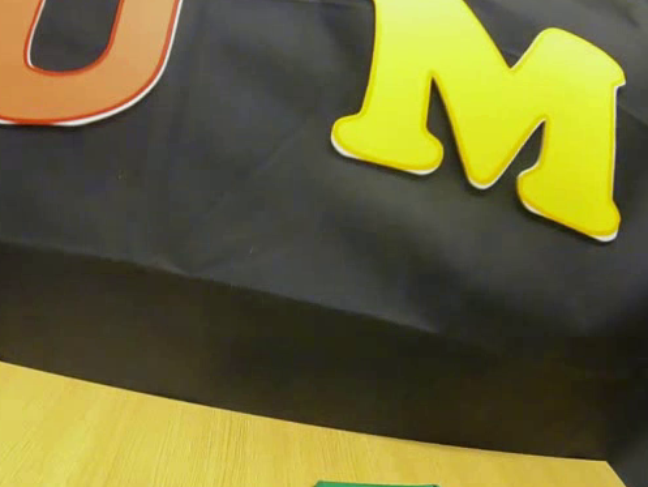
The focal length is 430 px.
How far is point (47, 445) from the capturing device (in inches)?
9.34

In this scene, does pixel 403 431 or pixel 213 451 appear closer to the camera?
pixel 213 451

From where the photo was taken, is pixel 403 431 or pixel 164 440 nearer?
pixel 164 440

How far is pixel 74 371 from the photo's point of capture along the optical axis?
345 mm

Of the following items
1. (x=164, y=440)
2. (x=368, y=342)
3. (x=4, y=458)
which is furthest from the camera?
(x=368, y=342)

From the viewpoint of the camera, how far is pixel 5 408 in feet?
0.84

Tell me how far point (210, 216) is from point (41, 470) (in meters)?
0.28

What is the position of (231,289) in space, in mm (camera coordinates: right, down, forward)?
(-84, 47, 369)

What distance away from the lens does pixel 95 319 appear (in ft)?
1.12

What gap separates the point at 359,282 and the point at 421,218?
94 millimetres

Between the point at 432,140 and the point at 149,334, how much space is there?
34.6 centimetres

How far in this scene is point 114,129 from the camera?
31.7cm

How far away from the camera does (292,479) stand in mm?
315

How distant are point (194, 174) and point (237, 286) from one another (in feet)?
0.39

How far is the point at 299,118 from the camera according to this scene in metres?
0.36

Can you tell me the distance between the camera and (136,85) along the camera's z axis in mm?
314

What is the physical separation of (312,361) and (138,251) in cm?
20.8

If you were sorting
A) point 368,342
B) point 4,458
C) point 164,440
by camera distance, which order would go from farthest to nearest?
1. point 368,342
2. point 164,440
3. point 4,458

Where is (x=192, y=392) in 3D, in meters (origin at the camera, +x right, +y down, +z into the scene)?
(-0.128, 0.171, 0.382)

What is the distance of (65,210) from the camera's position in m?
0.32

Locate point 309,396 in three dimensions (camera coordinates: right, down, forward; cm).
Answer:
(-0.8, 17.7, 41.4)

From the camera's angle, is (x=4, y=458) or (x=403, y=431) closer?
(x=4, y=458)

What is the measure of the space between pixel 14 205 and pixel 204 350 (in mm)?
242
